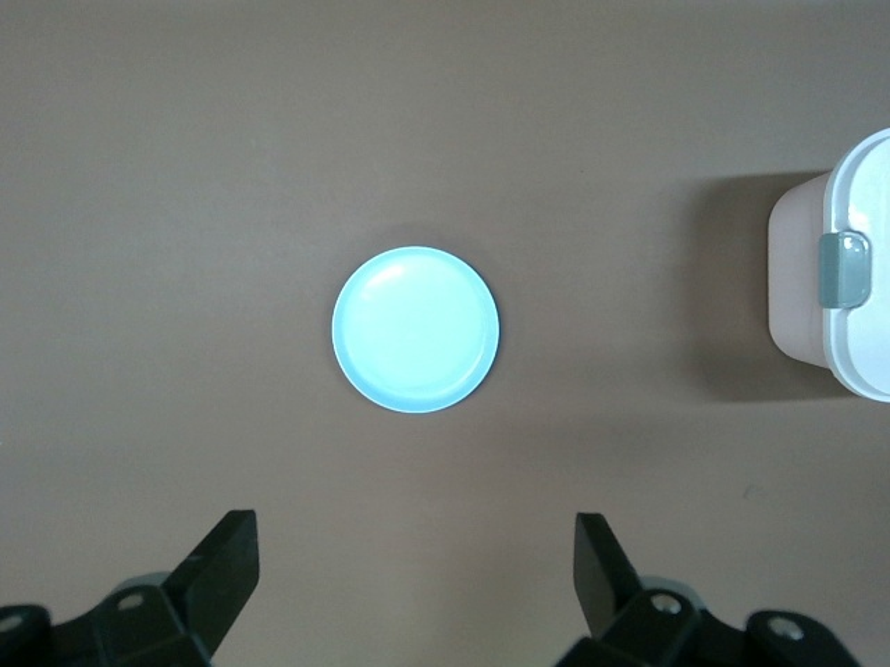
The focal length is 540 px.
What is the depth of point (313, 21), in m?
0.590
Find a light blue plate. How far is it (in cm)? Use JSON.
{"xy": [415, 327], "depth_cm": 61.5}
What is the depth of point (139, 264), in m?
0.613
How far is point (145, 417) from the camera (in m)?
0.628
